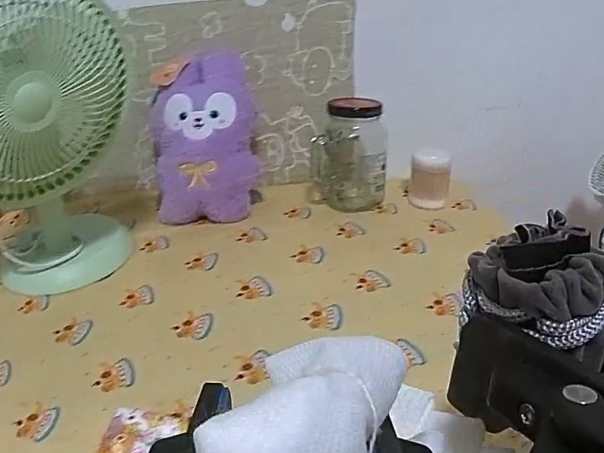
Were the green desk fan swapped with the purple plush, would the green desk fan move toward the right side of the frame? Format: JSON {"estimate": "yes"}
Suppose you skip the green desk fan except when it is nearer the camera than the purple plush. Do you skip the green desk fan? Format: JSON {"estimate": "no"}
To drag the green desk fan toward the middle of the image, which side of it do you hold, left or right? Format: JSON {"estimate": "right"}
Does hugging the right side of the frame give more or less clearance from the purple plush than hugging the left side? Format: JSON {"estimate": "more"}
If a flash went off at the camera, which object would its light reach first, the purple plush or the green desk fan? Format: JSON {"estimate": "the green desk fan"}
